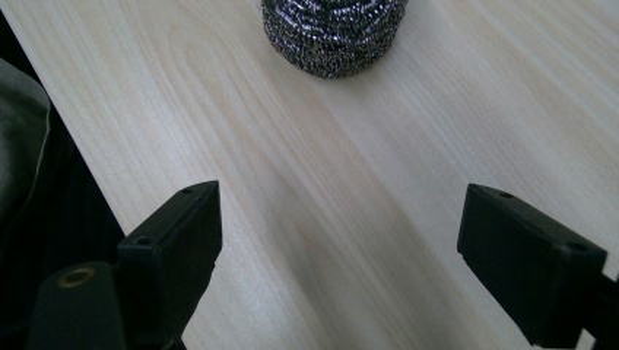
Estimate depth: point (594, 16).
5.2 in.
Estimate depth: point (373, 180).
5.3 in.
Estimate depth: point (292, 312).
5.1 in.
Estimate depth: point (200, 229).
3.1 in.
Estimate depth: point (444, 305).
4.9 in.
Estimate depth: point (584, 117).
5.0 in.
